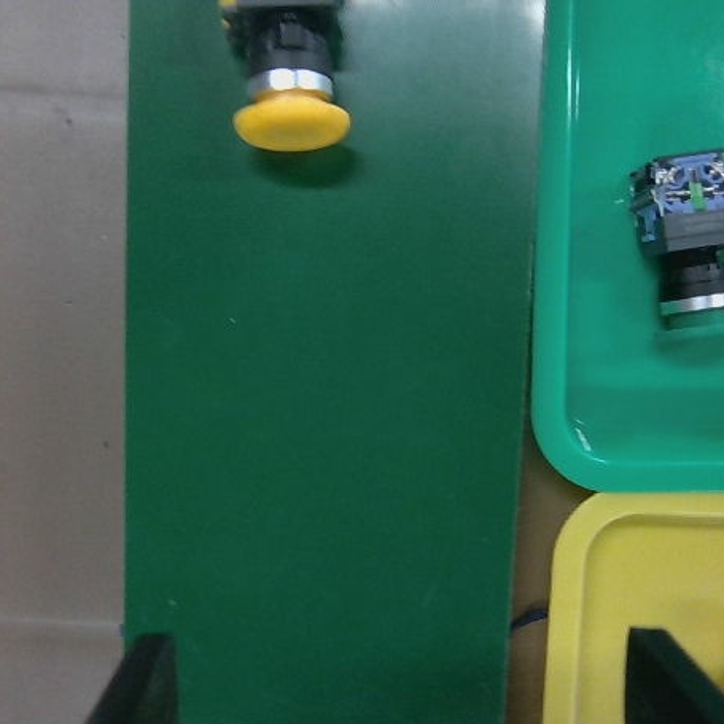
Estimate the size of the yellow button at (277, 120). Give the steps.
Actual span ~ 3.9 cm
Edge pixels: (234, 120), (349, 120)
Span in pixels = 349 - 234 = 115 px
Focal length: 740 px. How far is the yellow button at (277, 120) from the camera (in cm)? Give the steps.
Distance = focal length * actual span / span in pixels = 740 * 3.9 / 115 = 25.1 cm
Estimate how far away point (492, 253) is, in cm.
26.8
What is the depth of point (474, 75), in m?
0.26
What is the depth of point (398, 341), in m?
0.27
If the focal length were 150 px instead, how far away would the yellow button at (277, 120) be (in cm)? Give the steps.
Distance = focal length * actual span / span in pixels = 150 * 3.9 / 115 = 5.1 cm
